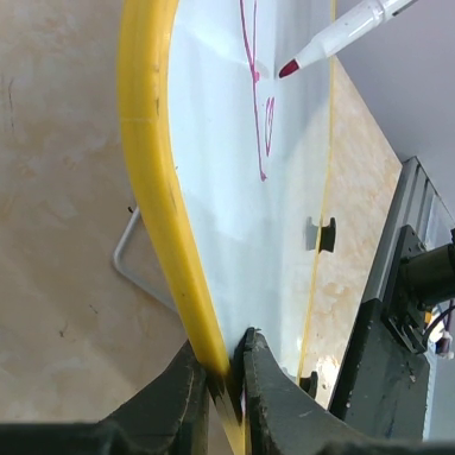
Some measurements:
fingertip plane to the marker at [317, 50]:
78 mm
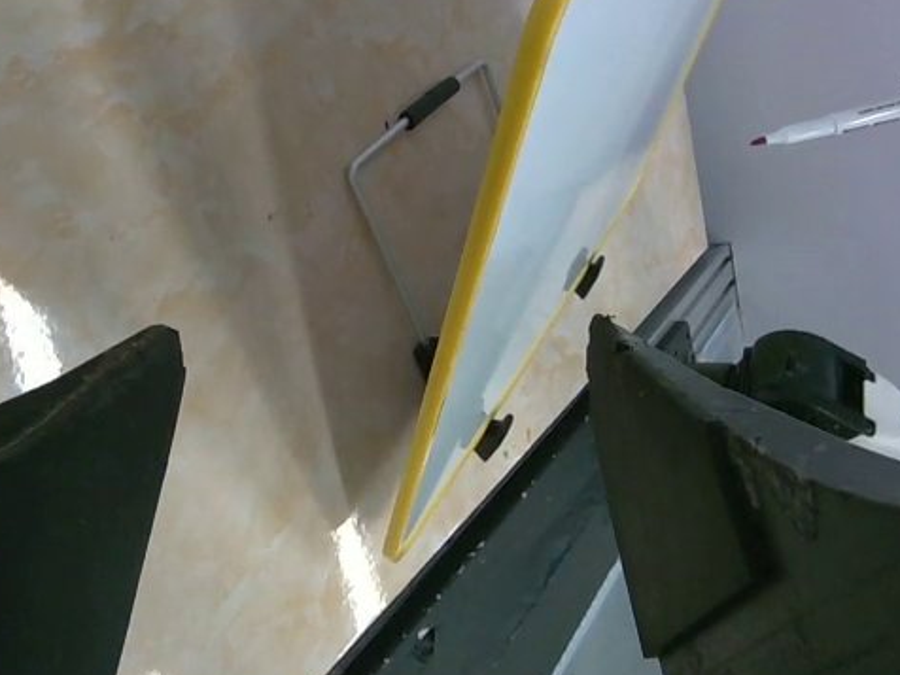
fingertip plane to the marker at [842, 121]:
178 mm
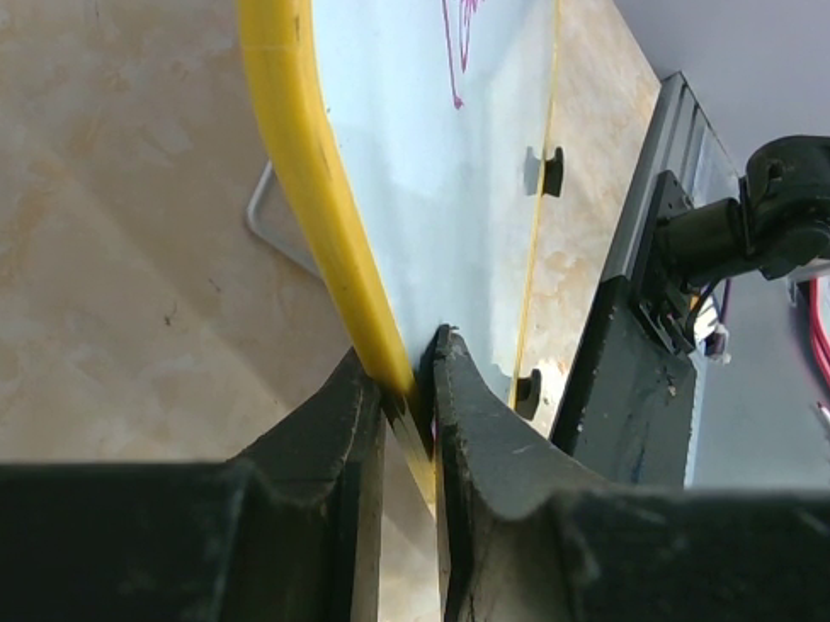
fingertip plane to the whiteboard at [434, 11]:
28 mm
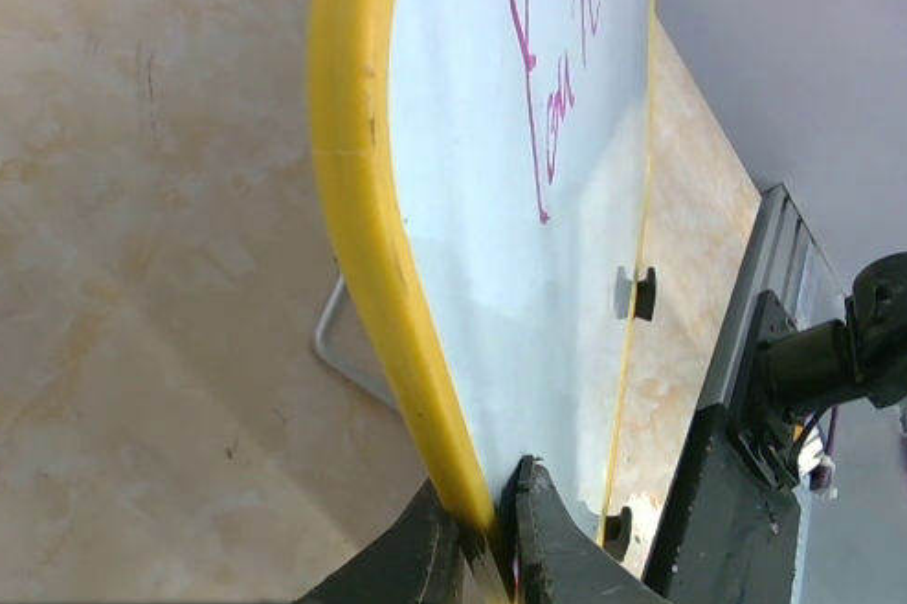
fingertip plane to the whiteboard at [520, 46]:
37 mm
